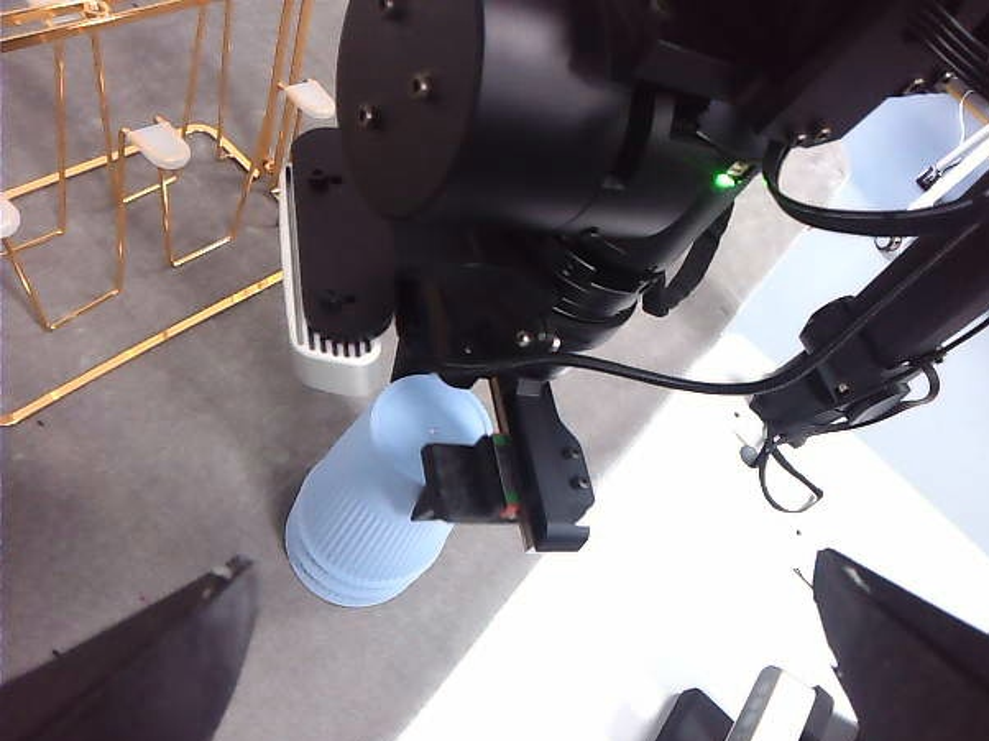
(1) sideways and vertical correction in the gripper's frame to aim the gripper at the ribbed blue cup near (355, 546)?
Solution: left by 0.09 meters, then down by 0.13 meters
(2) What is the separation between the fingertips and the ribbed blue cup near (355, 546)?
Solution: 0.27 meters
